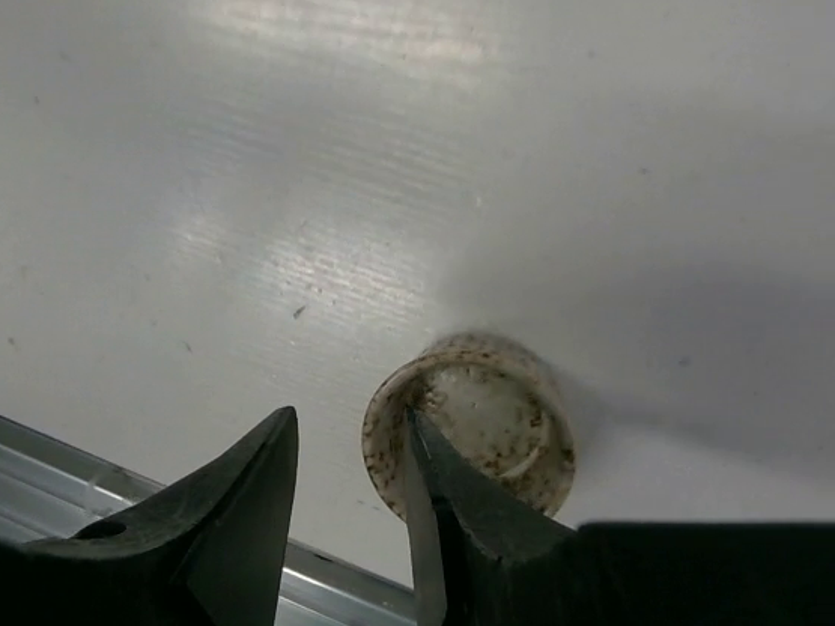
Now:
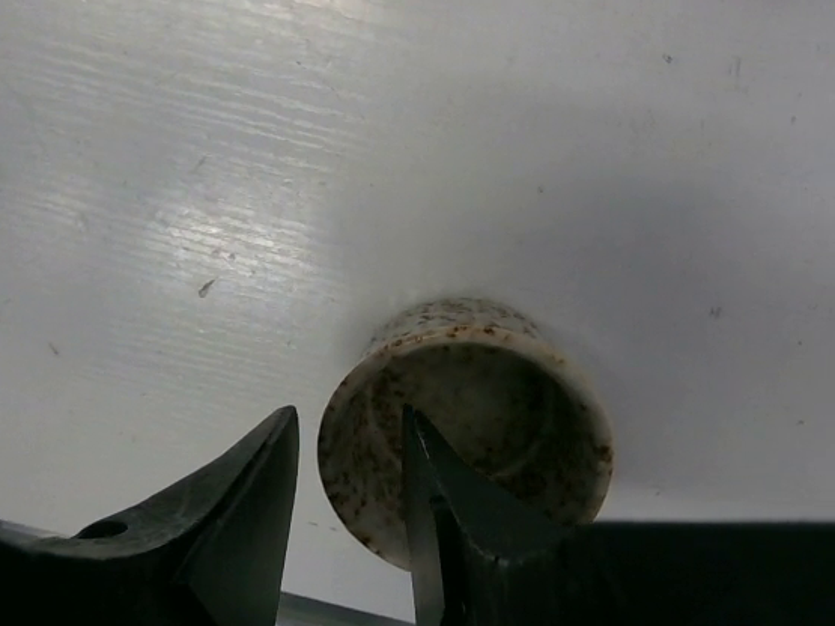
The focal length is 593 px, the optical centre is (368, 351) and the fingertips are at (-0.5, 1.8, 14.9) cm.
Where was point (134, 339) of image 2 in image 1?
[244, 345]
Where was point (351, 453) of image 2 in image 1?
[388, 440]
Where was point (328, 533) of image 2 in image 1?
[371, 510]
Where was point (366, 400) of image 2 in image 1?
[406, 404]
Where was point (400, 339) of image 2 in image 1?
[424, 355]
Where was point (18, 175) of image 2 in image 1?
[179, 223]
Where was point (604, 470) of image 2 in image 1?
[567, 468]
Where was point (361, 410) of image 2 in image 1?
[401, 411]
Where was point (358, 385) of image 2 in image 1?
[393, 388]
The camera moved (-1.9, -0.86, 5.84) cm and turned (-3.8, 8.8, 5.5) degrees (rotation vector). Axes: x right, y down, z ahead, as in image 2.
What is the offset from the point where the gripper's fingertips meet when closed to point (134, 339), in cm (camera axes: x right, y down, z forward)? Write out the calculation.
Same point in image 1: (244, 345)
Lens distortion: small
Corrected for the turn = (244, 345) rotated by (3.8, -8.8, -5.5) degrees = (143, 321)
Parallax in y = 321 - 339 = -18 px
Pixels from centre = 321 - 351 = -30 px
Depth = (focal length · move down - pixels from centre · move ahead) / parallax = (593 · (-0.86) - (-30) · 5.84) / (-18) = (-509.98 - (-175.2)) / (-18) = -334.78 / (-18) = 18.6 cm
Right of the camera = (x - centre x) · depth / focal length = (134 - 368) · 18.6 / 593 = -7.3 cm
Down from the camera = (y - centre y) · depth / focal length = (339 - 351) · 18.6 / 593 = -0.4 cm
Offset = (right, down, depth) - fingertips = (-7.3, -0.4, 18.6) - (-0.5, 1.8, 14.9) = (-6.8, -2.2, 3.7) cm
Between the fingers? no
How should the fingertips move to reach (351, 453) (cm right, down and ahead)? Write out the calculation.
Same point in image 1: (388, 440)
Lens distortion: small
Corrected for the turn = (388, 440) rotated by (3.8, -8.8, -5.5) degrees = (303, 403)
Parallax in y = 403 - 453 = -50 px
Pixels from centre = 403 - 351 = 52 px
Depth = (focal length · move down - pixels from centre · move ahead) / parallax = (593 · (-0.86) - 52 · 5.84) / (-50) = (-509.98 - 303.68) / (-50) = -813.66 / (-50) = 16.3 cm
Right of the camera = (x - centre x) · depth / focal length = (351 - 368) · 16.3 / 593 = -0.5 cm
Down from the camera = (y - centre y) · depth / focal length = (453 - 351) · 16.3 / 593 = 2.8 cm
Offset = (right, down, depth) - fingertips = (-0.5, 2.8, 16.3) - (-0.5, 1.8, 14.9) = (0.0, 1.0, 1.4) cm
Between the fingers? maybe
